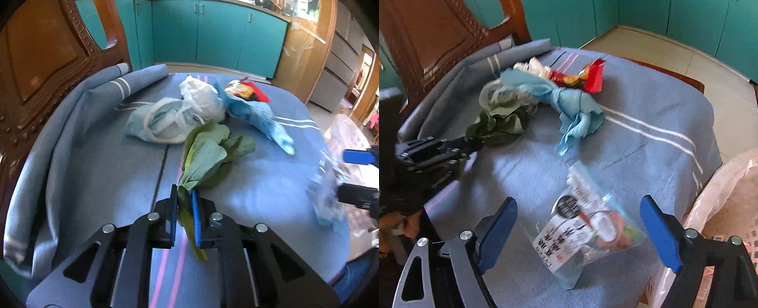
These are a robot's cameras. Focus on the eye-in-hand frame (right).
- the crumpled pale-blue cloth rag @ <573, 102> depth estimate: 7.6 in
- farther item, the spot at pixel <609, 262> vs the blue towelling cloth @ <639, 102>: the blue towelling cloth @ <639, 102>
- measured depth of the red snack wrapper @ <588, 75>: 8.3 in
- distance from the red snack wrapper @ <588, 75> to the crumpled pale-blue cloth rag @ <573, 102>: 2.0 in
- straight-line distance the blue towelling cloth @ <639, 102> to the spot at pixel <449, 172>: 9.3 in
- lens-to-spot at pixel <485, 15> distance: 18.0 in
